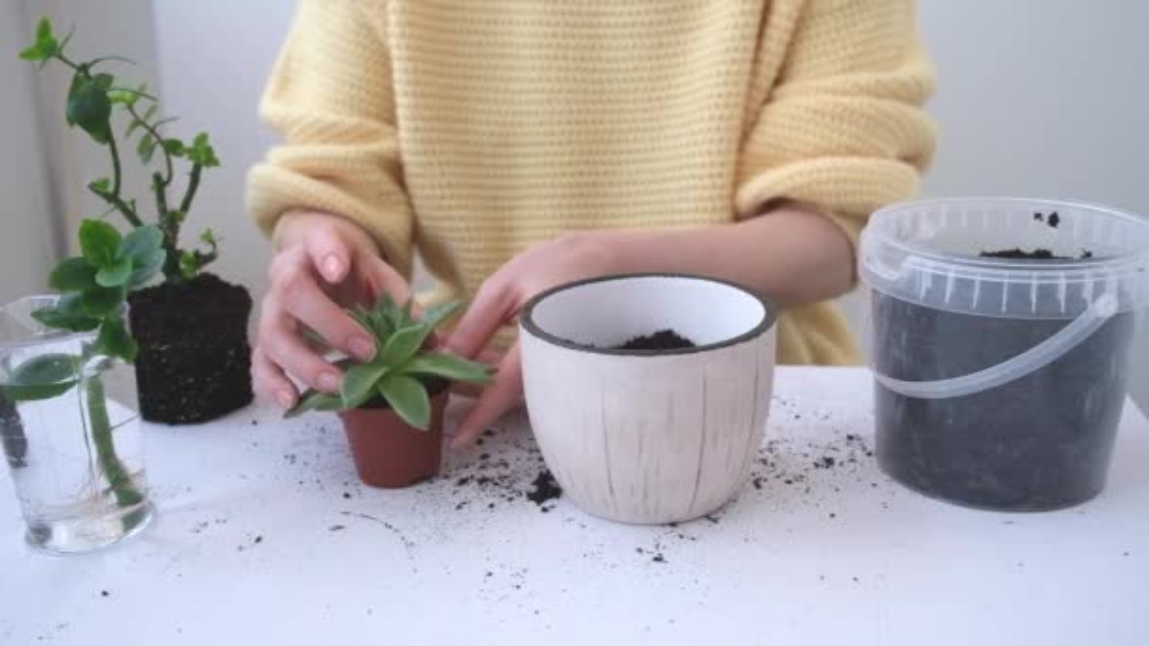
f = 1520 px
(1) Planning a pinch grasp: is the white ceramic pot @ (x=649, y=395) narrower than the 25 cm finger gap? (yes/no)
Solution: Yes.
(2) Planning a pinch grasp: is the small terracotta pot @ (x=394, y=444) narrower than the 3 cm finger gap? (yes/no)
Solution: No.
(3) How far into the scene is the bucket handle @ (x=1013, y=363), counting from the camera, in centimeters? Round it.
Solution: 89 cm from the camera.
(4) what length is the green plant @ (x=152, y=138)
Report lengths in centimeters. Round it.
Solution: 20 cm.
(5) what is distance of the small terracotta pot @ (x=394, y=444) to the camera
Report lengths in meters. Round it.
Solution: Estimated at 0.95 m.
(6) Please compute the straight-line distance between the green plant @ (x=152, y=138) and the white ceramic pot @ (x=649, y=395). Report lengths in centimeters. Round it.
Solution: Around 43 cm.
